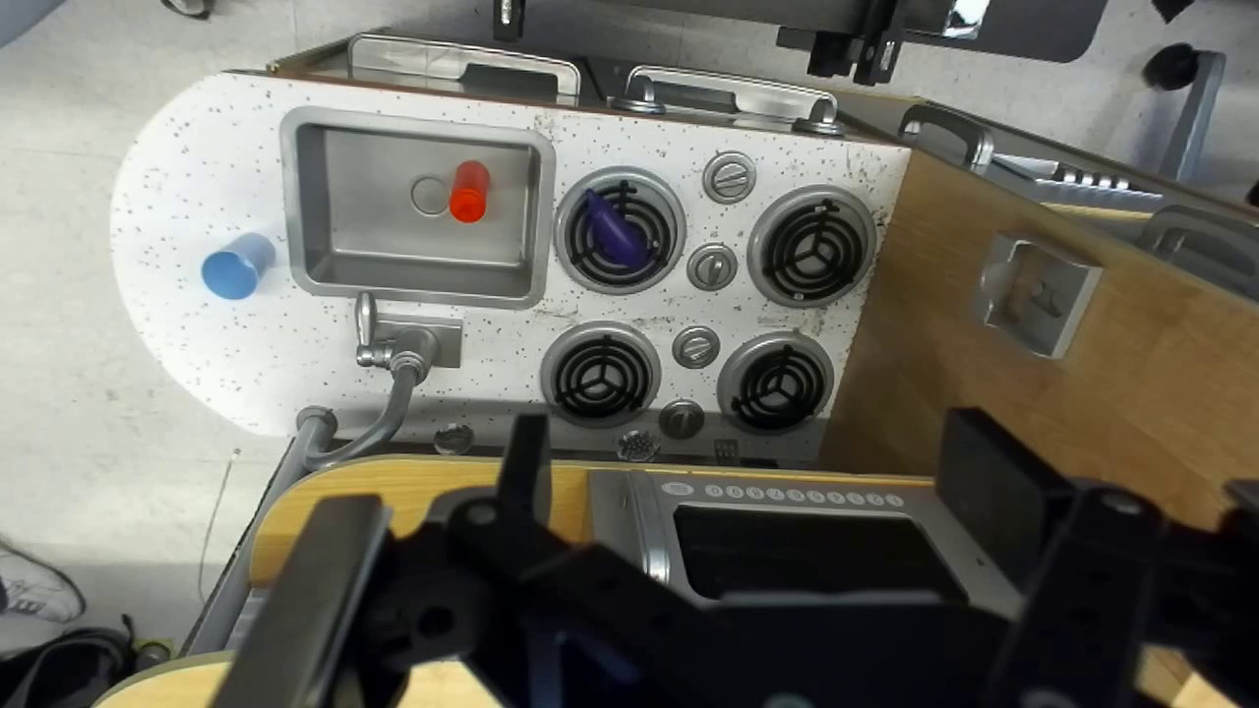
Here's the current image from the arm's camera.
In which direction, right or left, would the sink basin at (378, 239) travel across the frame if it were brought toward the middle?
Options: right | left
right
To grab the sink basin at (378, 239), should the gripper move toward the left or right side of the image?
Options: left | right
left
Is it true that the metal faucet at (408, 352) is anywhere but the right half of the image?
Options: no | yes
yes
